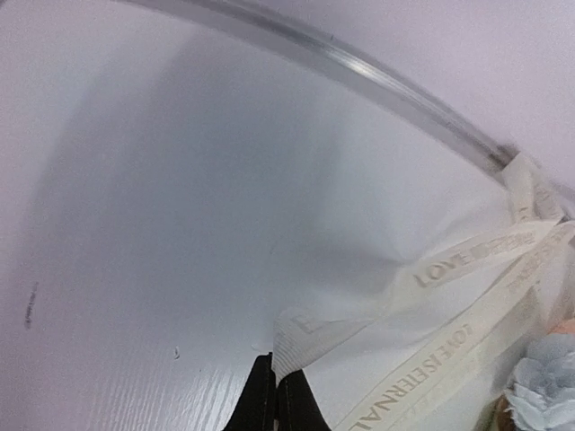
The distance between the lens and point column 523, row 190 is 22.5 centimetres.
The distance between the lens and point column 395, row 381 is 16.3 centimetres.
The distance between the lens and the thin metal strip @ column 359, row 68 is 20.8 centimetres.
